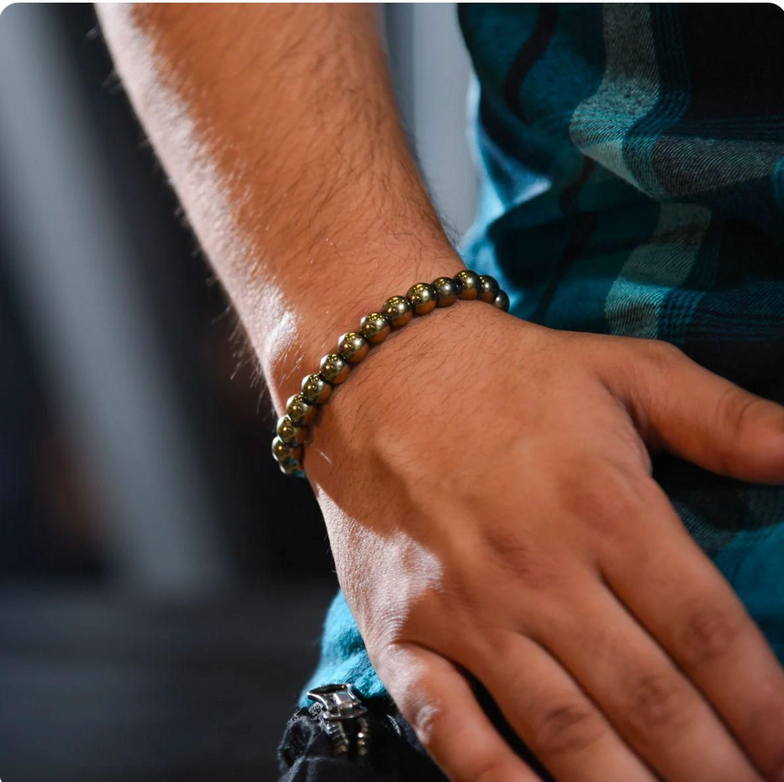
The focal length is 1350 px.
- What depth does the camera see the beaded bracelet seen at (361, 347) at? I need it in inches. A rough figure will do.
- 14 inches.
- For point (564, 97) and point (592, 503), which is farther from the camera?
- Point (564, 97).
- Is point (747, 38) at less than 30 inches from the camera?
- Yes.
- What's the camera depth reading for the zipper pull? I need it in inches. A rough figure will do.
- 14 inches.
- how far point (501, 560) from the beaded bracelet seen at (361, 347)
I need it in inches. A rough figure will do.
- 3 inches.
- Estimate how far from the lens point (501, 560) is. I need it in inches. A rough figure will do.
- 13 inches.
- Quick check: how far is the zipper pull seen at (342, 717) from point (747, 38)? I need it in inches. A rough figure will do.
- 8 inches.
